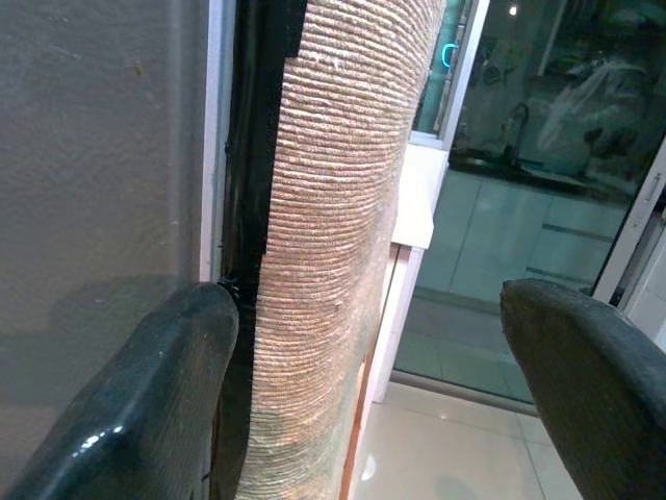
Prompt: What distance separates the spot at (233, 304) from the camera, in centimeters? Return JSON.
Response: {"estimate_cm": 9.3}

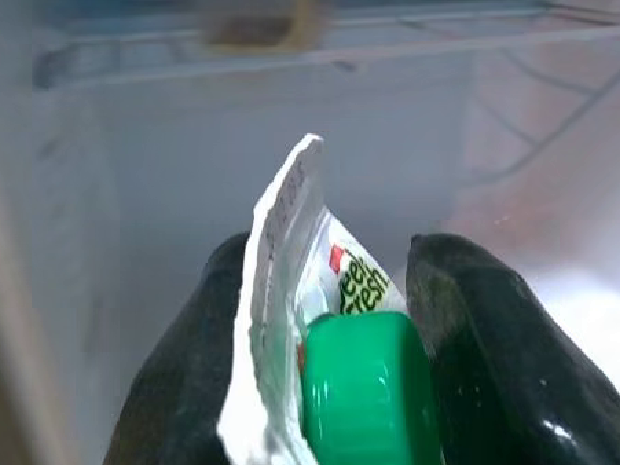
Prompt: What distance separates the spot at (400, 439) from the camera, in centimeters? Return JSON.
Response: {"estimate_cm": 7.1}

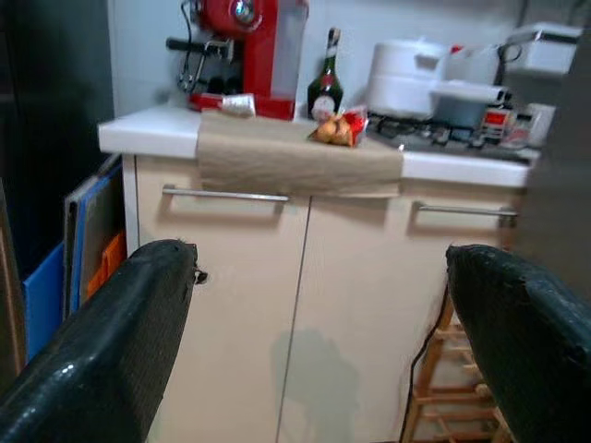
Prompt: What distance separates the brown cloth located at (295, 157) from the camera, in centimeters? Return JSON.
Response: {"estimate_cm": 58.3}

